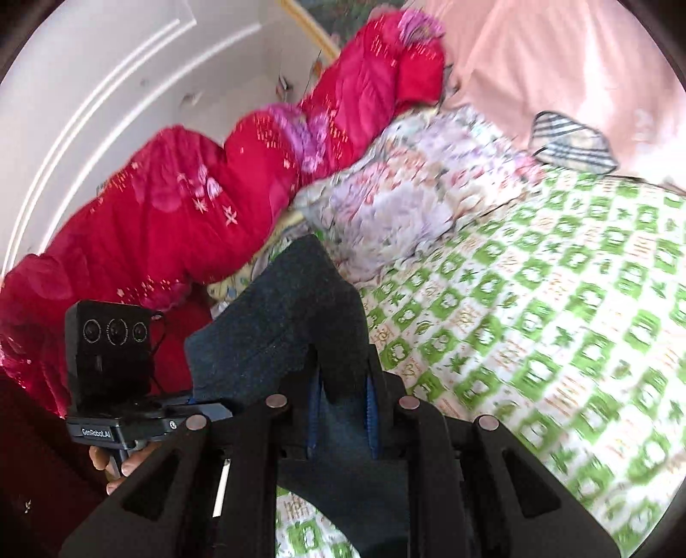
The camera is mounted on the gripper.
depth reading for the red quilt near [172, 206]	14.6 in
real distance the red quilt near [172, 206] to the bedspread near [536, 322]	21.8 in
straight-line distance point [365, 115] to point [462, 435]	20.0 in
